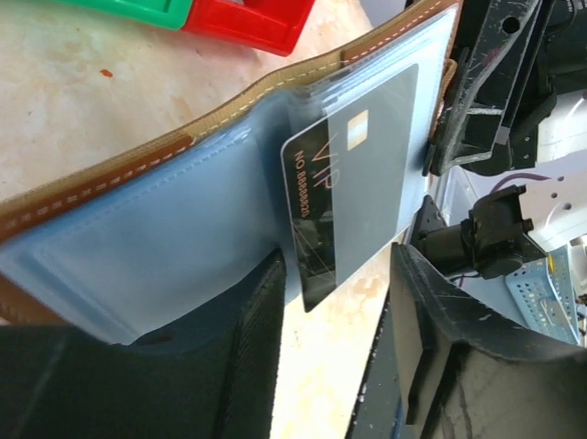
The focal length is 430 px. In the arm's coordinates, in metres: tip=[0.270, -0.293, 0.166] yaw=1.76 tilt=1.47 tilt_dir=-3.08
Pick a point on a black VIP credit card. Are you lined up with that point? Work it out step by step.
Black VIP credit card: pixel (344, 156)
Spot straight below the gripper: (332, 258)
Error right in the picture ≈ -0.026 m (as if seen from straight overhead; perspective puts the point's pixel right of the landing spot)
Error up in the picture ≈ 0.016 m
Picture right, in the arm's axes = (cos(yaw), sin(yaw)) = (cos(1.76), sin(1.76)) = (-0.188, 0.982)
Picture up, in the arm's axes = (-sin(yaw), cos(yaw)) = (-0.982, -0.188)
Move = error right × picture right + error up × picture up = -0.026 × (-0.188, 0.982) + 0.016 × (-0.982, -0.188) = (-0.011, -0.029) m
Goal = tip + move = (0.270, -0.293) + (-0.011, -0.029) = (0.259, -0.322) m
Length of the move = √((-0.011)² + (-0.029)²) = 0.031 m
Lined up (within 0.02 m)? 0.031 ≥ 0.02, so no
